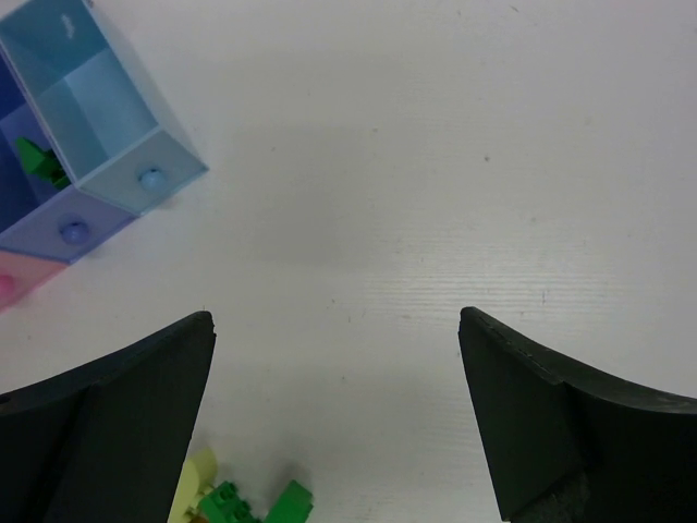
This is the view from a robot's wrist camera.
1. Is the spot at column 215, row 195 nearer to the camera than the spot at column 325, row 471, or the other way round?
The spot at column 325, row 471 is closer to the camera.
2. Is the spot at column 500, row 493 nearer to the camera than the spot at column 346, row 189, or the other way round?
The spot at column 500, row 493 is closer to the camera.
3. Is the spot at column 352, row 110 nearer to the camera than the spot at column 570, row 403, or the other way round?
The spot at column 570, row 403 is closer to the camera.
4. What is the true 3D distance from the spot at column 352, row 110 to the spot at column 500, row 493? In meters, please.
Best guess: 0.315 m.
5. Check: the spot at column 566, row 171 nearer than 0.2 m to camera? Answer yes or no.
No.
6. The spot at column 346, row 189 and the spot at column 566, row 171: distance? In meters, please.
Around 0.171 m.
